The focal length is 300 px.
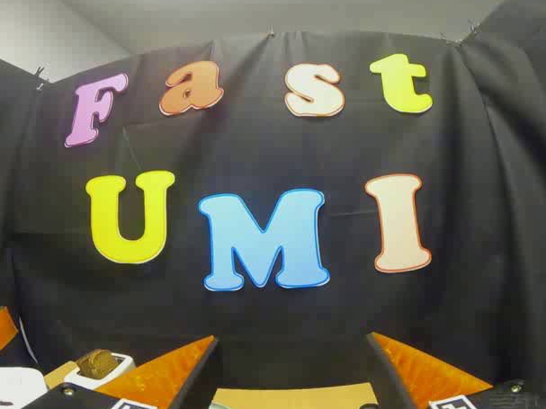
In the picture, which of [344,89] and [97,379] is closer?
[97,379]

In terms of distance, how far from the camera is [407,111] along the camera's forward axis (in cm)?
89.9

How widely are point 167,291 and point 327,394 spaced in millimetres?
565

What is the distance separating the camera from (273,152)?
857mm

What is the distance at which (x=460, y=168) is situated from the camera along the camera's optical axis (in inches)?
32.28

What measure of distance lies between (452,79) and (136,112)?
1.225m

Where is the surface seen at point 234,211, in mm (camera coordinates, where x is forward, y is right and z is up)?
(811, -109, -23)

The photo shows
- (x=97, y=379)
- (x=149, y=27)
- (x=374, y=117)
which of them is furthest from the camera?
(x=149, y=27)

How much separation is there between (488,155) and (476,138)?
8.4 centimetres

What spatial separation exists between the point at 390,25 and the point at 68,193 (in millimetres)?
2253

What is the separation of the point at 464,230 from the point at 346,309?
471 millimetres

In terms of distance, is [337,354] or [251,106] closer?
[337,354]

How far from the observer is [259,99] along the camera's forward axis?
0.907 metres

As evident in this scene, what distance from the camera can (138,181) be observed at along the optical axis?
825 millimetres

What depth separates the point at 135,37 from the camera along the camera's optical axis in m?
1.814

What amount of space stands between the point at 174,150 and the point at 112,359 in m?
0.698

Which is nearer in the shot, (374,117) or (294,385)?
(294,385)

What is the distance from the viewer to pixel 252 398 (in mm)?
623

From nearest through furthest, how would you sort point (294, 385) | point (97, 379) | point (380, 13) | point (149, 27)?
1. point (97, 379)
2. point (294, 385)
3. point (380, 13)
4. point (149, 27)

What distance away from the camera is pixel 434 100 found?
90.7cm

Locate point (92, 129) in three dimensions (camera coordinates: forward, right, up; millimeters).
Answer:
(820, -621, 296)

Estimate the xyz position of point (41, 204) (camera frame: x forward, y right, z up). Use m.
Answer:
(0.741, -0.780, 0.014)

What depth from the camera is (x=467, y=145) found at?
2.715ft
